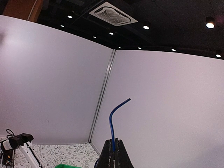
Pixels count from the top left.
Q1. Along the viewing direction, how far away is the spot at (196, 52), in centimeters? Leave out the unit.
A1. 313.0

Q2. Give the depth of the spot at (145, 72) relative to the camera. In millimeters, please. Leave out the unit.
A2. 755

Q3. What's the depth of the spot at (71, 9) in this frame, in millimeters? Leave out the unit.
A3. 3034

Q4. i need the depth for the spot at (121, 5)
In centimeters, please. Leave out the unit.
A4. 226.4

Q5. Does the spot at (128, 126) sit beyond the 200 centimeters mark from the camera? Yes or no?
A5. no

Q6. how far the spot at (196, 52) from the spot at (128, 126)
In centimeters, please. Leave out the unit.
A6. 375.0

